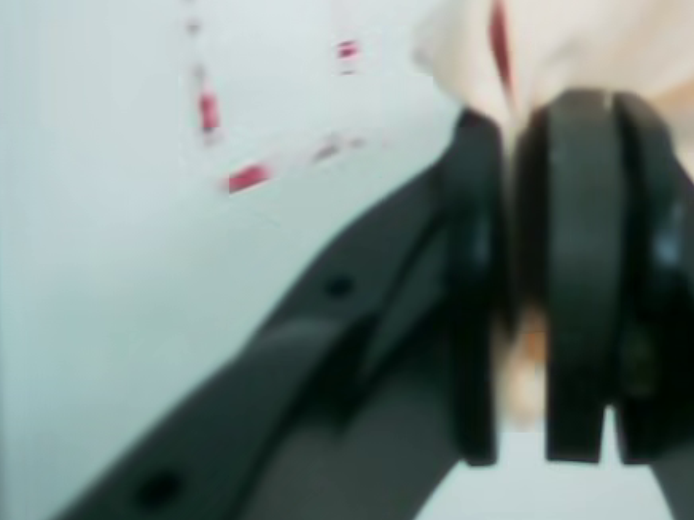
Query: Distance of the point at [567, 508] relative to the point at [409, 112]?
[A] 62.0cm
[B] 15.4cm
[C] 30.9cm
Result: B
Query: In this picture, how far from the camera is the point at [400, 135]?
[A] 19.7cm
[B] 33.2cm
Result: B
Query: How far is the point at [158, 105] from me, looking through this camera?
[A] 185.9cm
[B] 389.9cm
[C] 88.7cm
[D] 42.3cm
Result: D
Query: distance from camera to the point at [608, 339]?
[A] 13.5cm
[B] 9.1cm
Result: B
